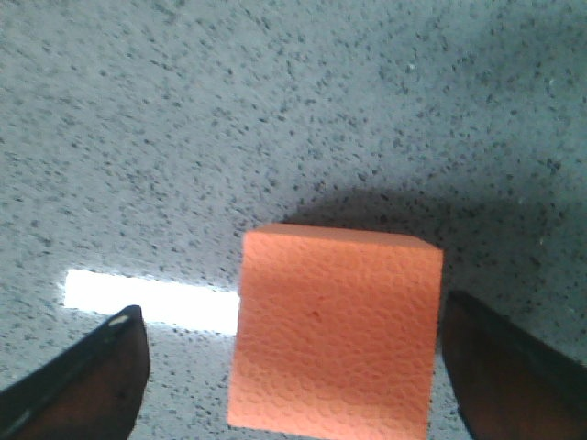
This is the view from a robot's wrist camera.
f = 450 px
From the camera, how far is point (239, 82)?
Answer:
~201 mm.
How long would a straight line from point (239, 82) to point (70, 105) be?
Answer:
~80 mm.
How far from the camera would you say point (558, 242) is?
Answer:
~185 mm.
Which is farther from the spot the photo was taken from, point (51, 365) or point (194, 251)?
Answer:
Point (194, 251).
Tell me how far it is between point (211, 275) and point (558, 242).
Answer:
~146 mm.
